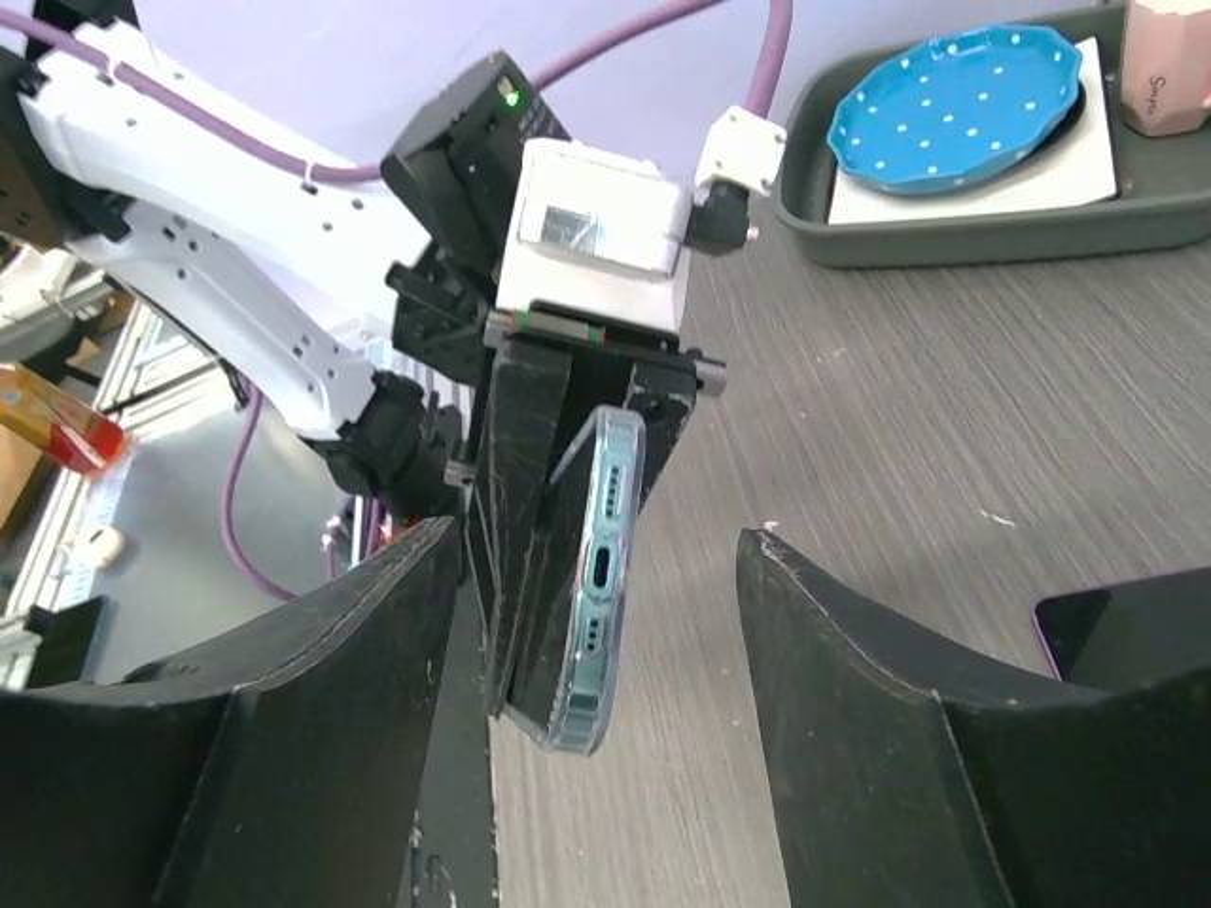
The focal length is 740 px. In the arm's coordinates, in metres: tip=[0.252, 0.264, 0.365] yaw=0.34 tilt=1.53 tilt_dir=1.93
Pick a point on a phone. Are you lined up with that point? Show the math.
Phone: pixel (570, 663)
Where the gripper would land, going straight down: (596, 545)
Offset right in the image ≈ -0.008 m
Offset up in the image ≈ -0.020 m
Image right, in the arm's axes = (cos(yaw), sin(yaw)) = (cos(0.34), sin(0.34)) = (0.943, 0.333)
Image up, in the arm's axes = (-sin(yaw), cos(yaw)) = (-0.333, 0.943)
Move = offset right × image right + offset up × image up = -0.008 × (0.943, 0.333) + (-0.020) × (-0.333, 0.943) = (-0.001, -0.022) m
Target = tip + move = (0.252, 0.264) + (-0.001, -0.022) = (0.251, 0.242) m
Length of the move = √((-0.001)² + (-0.022)²) = 0.022 m
Lined up (within 0.02 m)? 0.022 ≥ 0.02, so no
